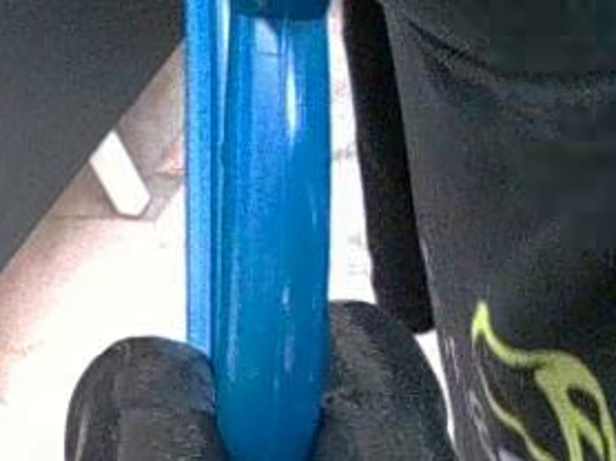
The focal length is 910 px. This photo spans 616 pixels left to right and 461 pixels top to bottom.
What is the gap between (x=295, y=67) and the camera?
7.4 cm

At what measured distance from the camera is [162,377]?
0.080 meters

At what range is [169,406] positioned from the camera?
0.076 metres

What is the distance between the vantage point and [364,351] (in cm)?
8.5

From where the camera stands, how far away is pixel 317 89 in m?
0.075

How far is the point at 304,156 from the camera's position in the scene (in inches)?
2.91

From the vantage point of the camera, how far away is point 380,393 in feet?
0.258

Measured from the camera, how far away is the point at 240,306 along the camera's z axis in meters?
0.072

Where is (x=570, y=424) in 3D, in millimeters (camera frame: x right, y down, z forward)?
(63, 47, 226)

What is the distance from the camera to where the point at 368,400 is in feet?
0.255
